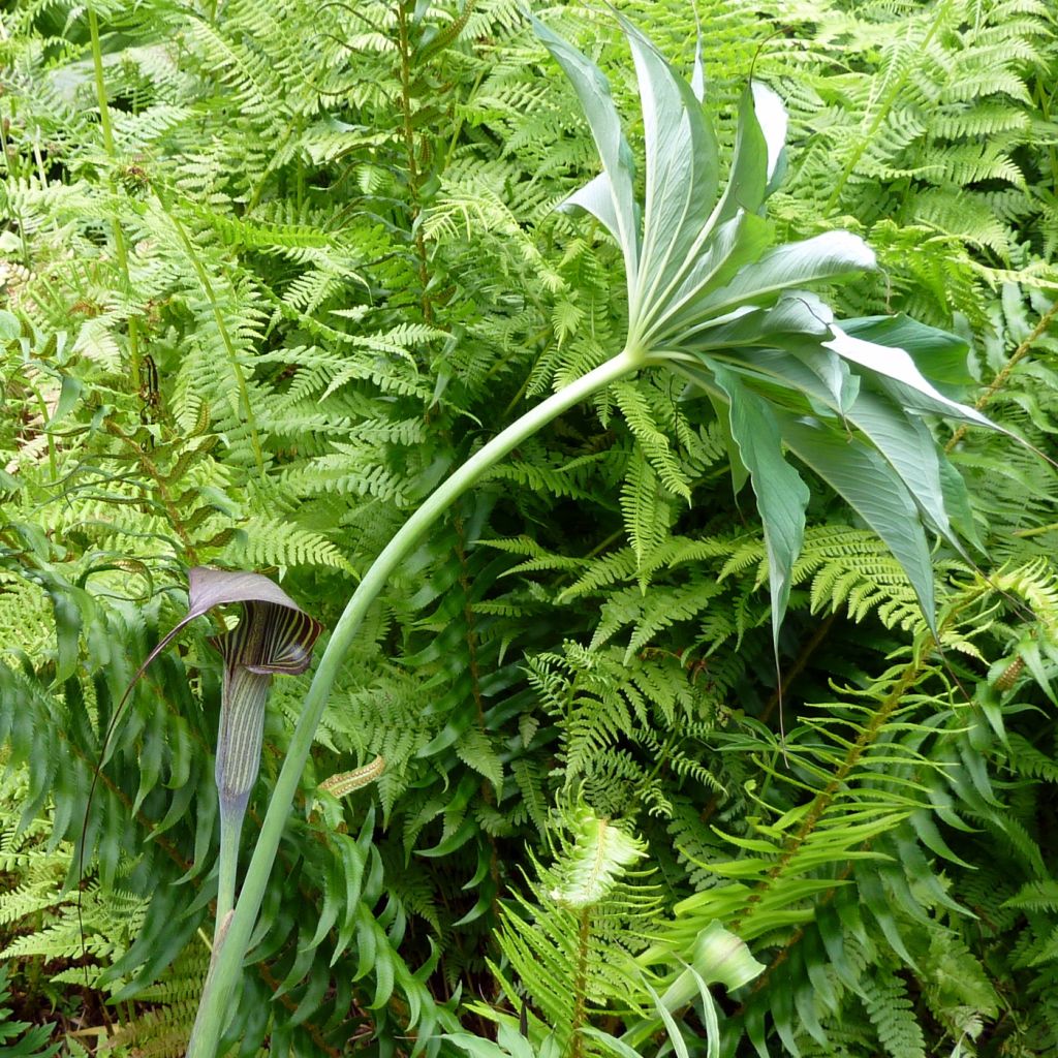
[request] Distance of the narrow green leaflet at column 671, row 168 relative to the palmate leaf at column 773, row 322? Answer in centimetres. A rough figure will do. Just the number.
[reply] 11
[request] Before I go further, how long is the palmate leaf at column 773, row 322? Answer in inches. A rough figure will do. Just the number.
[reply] 14
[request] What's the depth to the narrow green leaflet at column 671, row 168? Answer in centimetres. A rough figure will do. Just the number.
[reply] 79
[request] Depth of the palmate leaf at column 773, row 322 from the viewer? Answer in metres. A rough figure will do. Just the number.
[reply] 0.75
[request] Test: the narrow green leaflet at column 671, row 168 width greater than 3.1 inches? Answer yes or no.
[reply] No.
